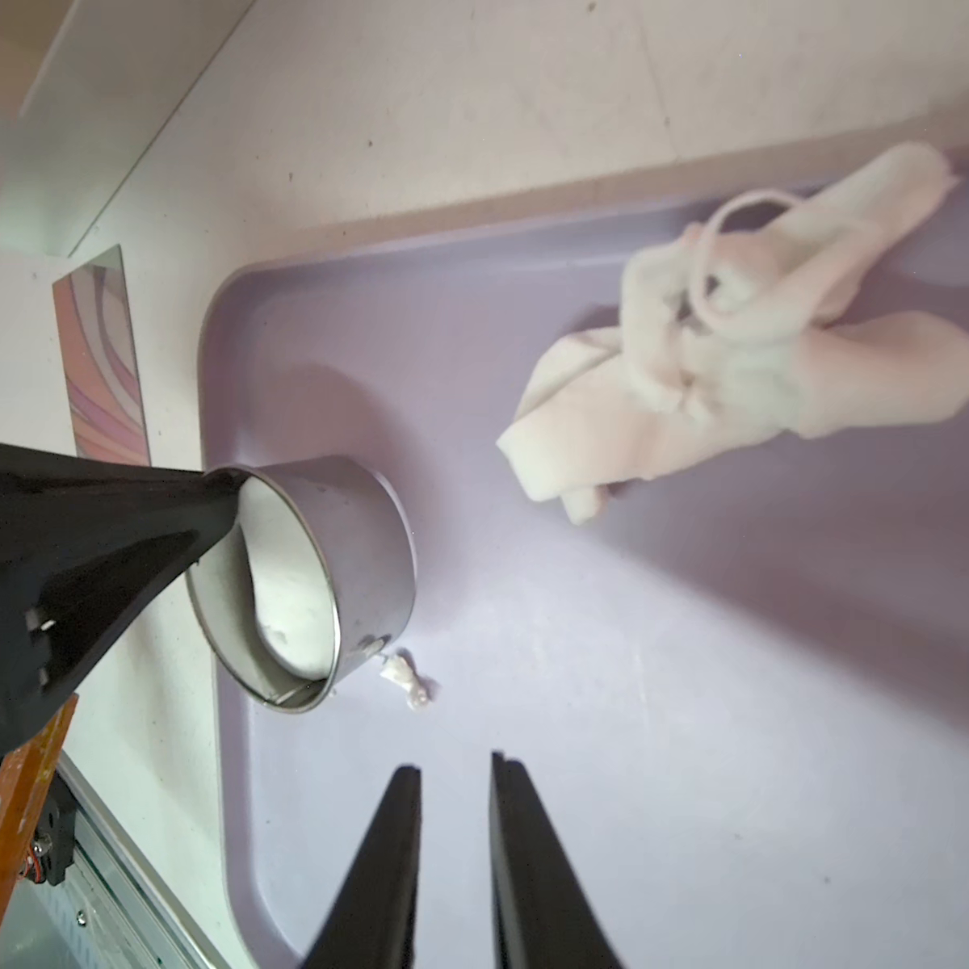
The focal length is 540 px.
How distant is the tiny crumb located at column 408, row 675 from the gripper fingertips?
Estimated at 3.4 inches.
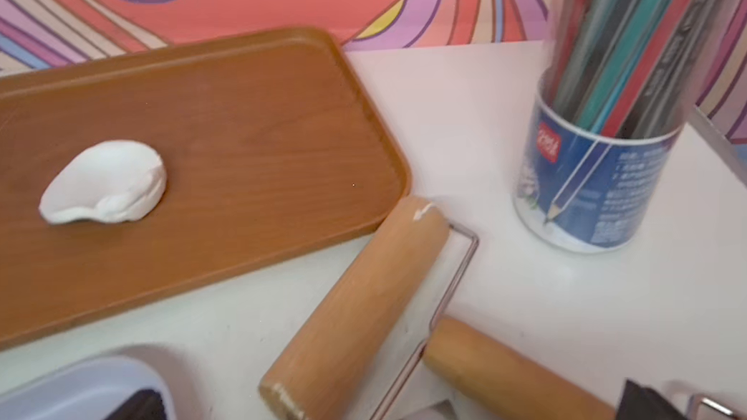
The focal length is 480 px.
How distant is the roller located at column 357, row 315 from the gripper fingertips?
Estimated at 4.3 inches.
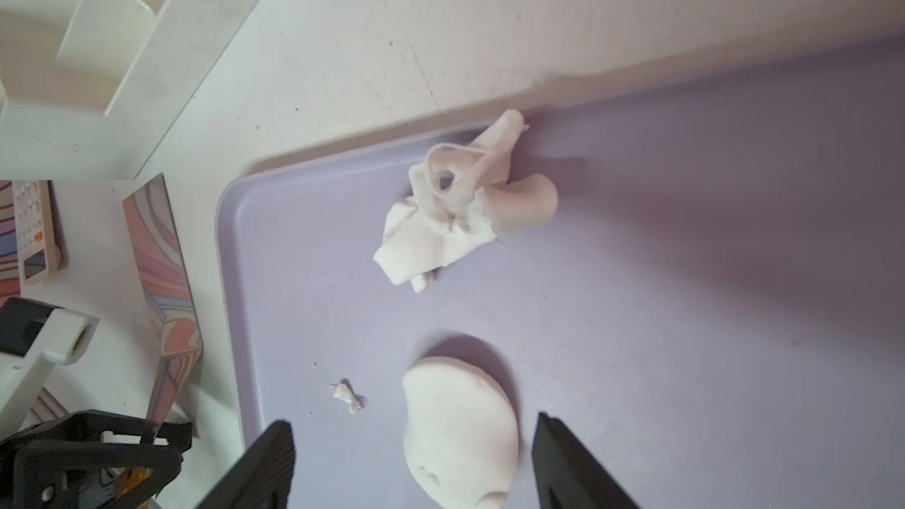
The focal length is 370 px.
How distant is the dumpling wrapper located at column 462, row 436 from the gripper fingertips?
Estimated at 3.8 inches.
